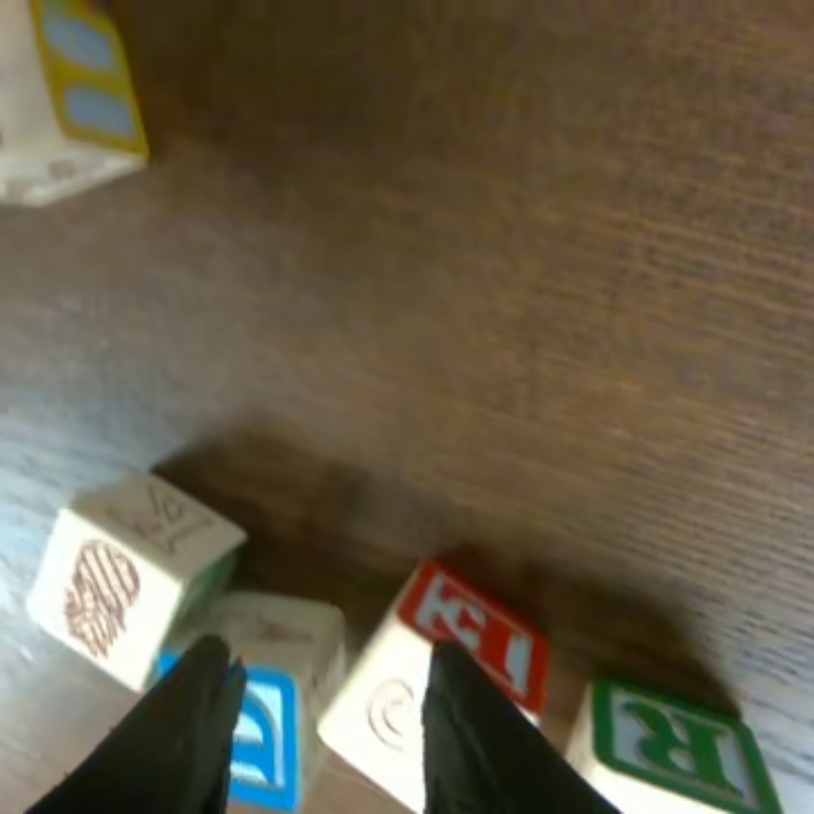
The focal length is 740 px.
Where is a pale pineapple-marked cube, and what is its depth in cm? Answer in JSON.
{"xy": [136, 566], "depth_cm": 14.4}
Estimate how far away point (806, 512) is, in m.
0.131
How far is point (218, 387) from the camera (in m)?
0.165
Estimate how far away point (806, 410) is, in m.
0.128
